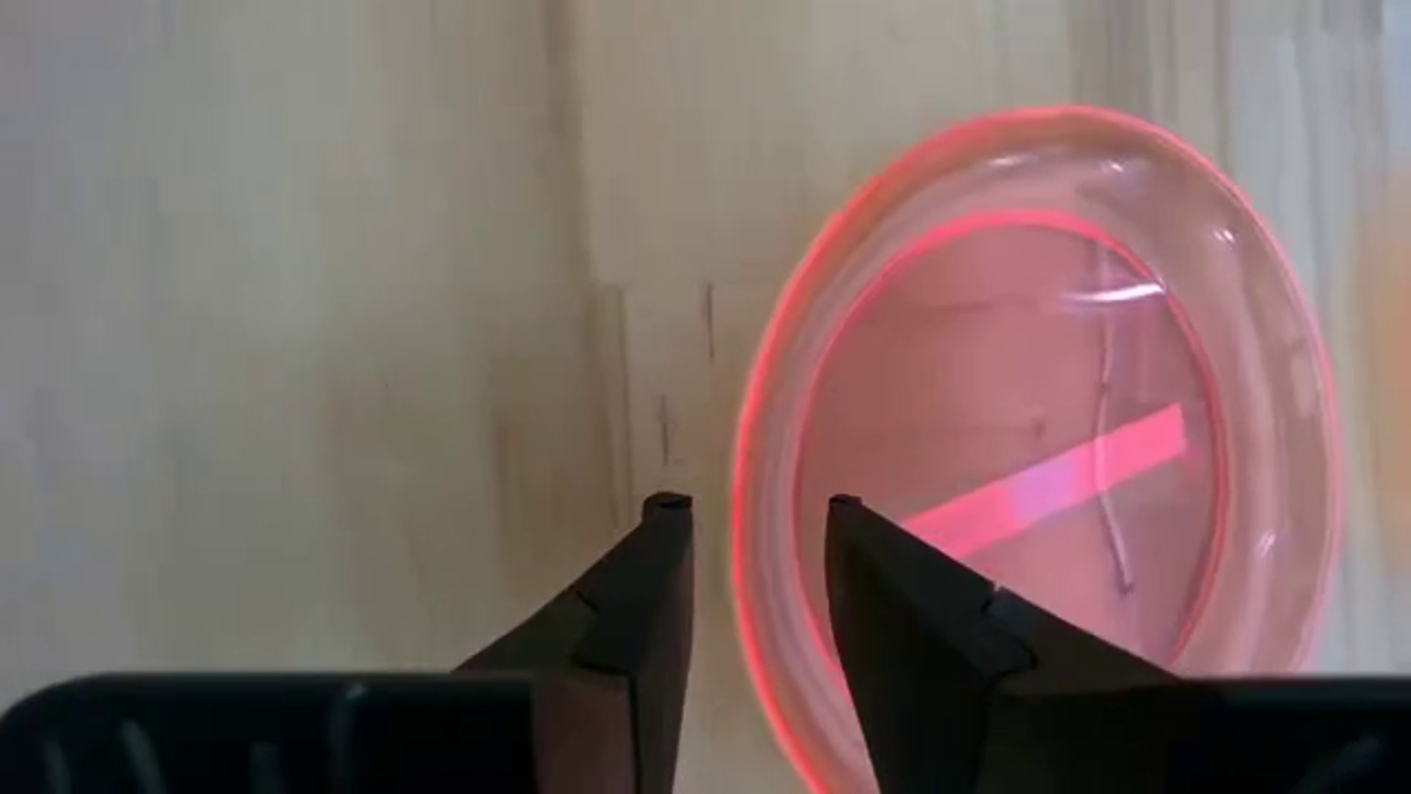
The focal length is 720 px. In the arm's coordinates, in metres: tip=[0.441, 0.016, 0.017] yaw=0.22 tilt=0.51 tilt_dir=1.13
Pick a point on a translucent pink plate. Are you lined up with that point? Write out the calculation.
Translucent pink plate: pixel (1037, 420)
Spot straight below the gripper: (713, 505)
Offset right in the picture: about 0.076 m
Offset up in the picture: about 0.017 m
Picture right, in the arm's axes = (cos(yaw), sin(yaw)) = (cos(0.22), sin(0.22)) = (0.976, 0.218)
Picture up, in the arm's axes = (-sin(yaw), cos(yaw)) = (-0.218, 0.976)
Move = offset right * picture right + offset up * picture up = 0.076 * (0.976, 0.218) + 0.017 * (-0.218, 0.976) = (0.070, 0.033) m
Goal = tip + move = (0.441, 0.016) + (0.070, 0.033) = (0.511, 0.049) m
Distance to move = sqrt(0.070^2 + 0.033^2) = 0.077 m
Lined up (within 0.02 m)? 0.077 >= 0.02, so no
